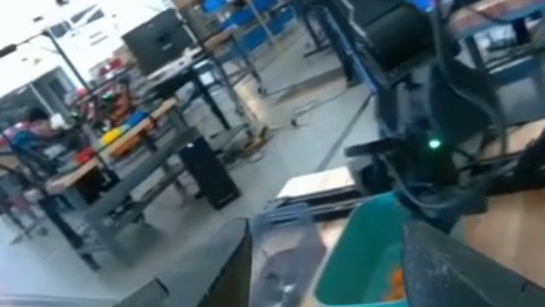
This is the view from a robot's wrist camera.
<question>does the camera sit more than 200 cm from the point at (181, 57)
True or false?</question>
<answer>true</answer>
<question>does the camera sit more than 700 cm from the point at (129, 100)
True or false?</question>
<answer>false</answer>
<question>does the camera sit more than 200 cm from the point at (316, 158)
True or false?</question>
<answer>true</answer>
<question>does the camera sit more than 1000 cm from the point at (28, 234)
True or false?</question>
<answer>false</answer>
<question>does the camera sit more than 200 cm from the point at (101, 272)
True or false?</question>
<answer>true</answer>
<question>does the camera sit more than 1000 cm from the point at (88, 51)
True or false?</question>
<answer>false</answer>
